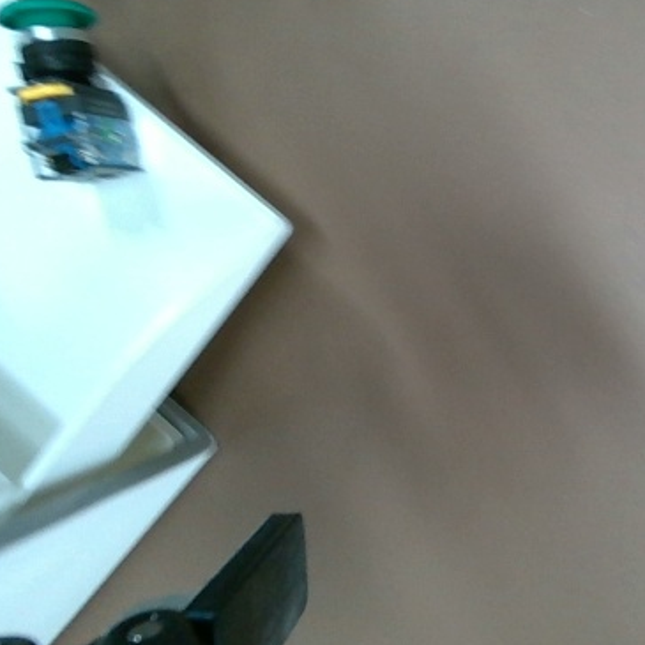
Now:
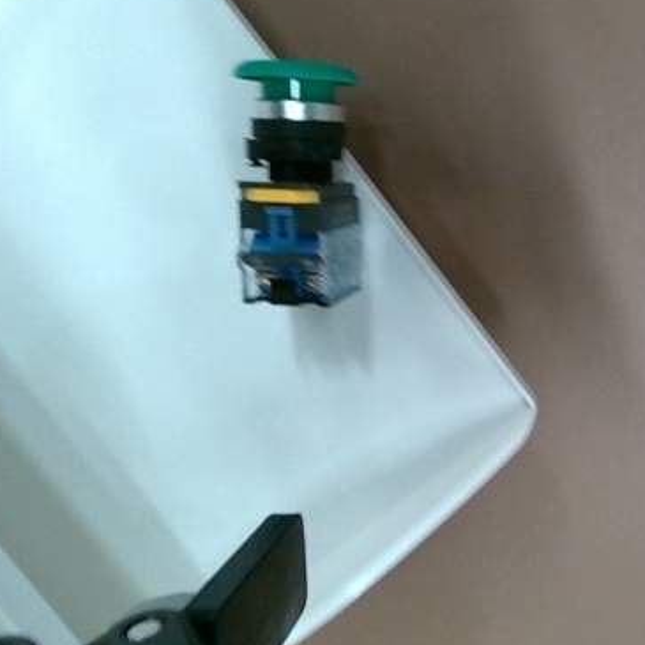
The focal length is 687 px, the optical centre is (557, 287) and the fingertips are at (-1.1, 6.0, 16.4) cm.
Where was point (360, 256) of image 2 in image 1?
[134, 145]
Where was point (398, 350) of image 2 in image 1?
[182, 210]
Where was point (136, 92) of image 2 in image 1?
out of view
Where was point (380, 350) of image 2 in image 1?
[168, 213]
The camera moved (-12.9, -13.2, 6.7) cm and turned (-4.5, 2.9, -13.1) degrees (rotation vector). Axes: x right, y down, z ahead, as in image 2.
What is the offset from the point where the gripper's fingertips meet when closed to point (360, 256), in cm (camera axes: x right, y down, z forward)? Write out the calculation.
Same point in image 1: (134, 145)
Lens distortion: small
With the camera's turn undone = (134, 145) rotated by (4.5, -2.9, 13.1) degrees = (126, -20)
Shift in y = -20 − 256 = -276 px
Pixels from centre = -20 − 287 = -307 px
Depth = (focal length × move down − pixels from centre × move ahead) / shift = (687 × (-13.2) − (-307) × 6.7) / (-276) = (-9068.4 − (-2056.9)) / (-276) = -7011.5 / (-276) = 25.4 cm
Right of the camera = (x − centre x) × depth / focal length = (360 − 557) × 25.4 / 687 = -7.3 cm
Down from the camera = (y − centre y) × depth / focal length = (256 − 287) × 25.4 / 687 = -1.1 cm
From the fingertips = (right, down, depth) − fingertips = (-7.3, -1.1, 25.4) − (-1.1, 6.0, 16.4) = (-6.2, -7.1, 9.0) cm
If I closed now, would that point be between the fingertips? no
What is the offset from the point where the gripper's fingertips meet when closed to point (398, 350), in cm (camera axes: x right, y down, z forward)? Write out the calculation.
Same point in image 1: (182, 210)
Lens distortion: small
With the camera's turn undone = (182, 210) rotated by (4.5, -2.9, 13.1) degrees = (164, 61)
Shift in y = 61 − 350 = -289 px
Pixels from centre = 61 − 287 = -226 px
Depth = (focal length × move down − pixels from centre × move ahead) / shift = (687 × (-13.2) − (-226) × 6.7) / (-289) = (-9068.4 − (-1514.2)) / (-289) = -7554.2 / (-289) = 26.1 cm
Right of the camera = (x − centre x) × depth / focal length = (398 − 557) × 26.1 / 687 = -6.0 cm
Down from the camera = (y − centre y) × depth / focal length = (350 − 287) × 26.1 / 687 = 2.4 cm
From the fingertips = (right, down, depth) − fingertips = (-6.0, 2.4, 26.1) − (-1.1, 6.0, 16.4) = (-4.9, -3.6, 9.7) cm
If I closed now, would that point be between the fingertips? no
